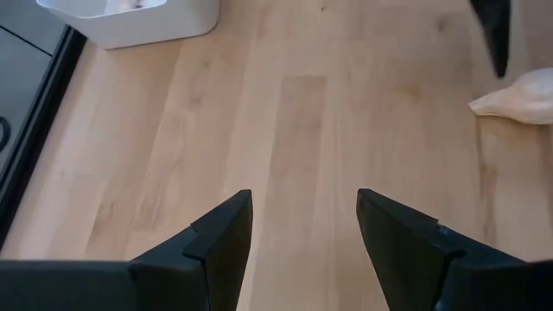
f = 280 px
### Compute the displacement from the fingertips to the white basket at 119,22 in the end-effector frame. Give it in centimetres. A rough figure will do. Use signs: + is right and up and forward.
[-20, +9, +27]

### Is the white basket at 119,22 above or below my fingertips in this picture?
above

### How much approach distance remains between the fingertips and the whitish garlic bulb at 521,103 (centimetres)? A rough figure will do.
13

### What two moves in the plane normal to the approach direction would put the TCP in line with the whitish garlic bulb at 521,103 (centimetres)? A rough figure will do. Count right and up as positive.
[+19, +2]

